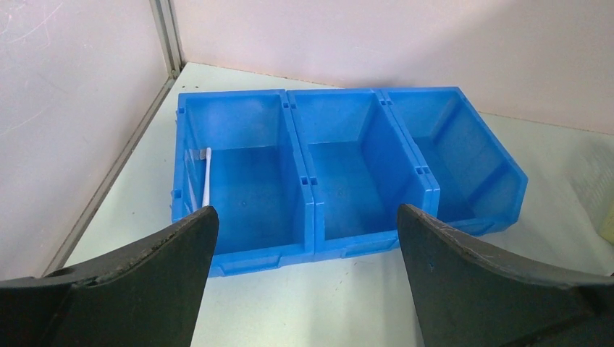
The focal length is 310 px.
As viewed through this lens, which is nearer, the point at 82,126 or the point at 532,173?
the point at 82,126

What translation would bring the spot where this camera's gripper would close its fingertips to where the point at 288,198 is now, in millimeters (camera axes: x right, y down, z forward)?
(-29, 17, 310)

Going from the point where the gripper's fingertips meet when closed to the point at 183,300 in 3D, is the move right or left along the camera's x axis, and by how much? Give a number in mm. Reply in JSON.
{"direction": "left", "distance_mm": 43}

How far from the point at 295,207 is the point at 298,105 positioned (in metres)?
0.177

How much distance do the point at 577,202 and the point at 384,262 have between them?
0.414 meters

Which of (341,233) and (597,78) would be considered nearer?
(341,233)

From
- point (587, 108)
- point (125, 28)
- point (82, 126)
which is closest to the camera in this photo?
point (82, 126)

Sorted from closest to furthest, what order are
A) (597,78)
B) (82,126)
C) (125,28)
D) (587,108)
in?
(82,126)
(125,28)
(597,78)
(587,108)

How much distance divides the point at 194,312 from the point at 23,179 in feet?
1.266

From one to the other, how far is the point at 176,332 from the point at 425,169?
0.375m

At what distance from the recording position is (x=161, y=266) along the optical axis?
94mm

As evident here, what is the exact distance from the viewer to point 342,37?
24.57 inches

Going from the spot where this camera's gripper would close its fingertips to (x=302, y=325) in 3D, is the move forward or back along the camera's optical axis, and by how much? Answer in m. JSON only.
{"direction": "forward", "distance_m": 0.230}

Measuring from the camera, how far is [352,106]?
0.521 m

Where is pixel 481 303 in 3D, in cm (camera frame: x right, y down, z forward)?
(4.2, 3.2, 7.6)

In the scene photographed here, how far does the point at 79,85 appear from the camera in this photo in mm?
433

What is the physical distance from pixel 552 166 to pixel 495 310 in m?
0.713

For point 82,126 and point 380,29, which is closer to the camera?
point 82,126

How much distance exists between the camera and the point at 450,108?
0.555m

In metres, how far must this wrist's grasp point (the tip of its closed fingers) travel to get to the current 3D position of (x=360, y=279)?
0.311

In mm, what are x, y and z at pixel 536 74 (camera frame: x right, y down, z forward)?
(473, -206, 641)

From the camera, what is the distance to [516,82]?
660mm

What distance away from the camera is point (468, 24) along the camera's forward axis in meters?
0.581

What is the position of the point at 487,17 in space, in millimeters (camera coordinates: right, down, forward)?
(329, -289, 569)

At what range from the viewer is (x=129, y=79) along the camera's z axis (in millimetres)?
545

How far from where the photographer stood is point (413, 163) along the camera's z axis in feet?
1.366

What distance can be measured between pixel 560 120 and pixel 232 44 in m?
0.767
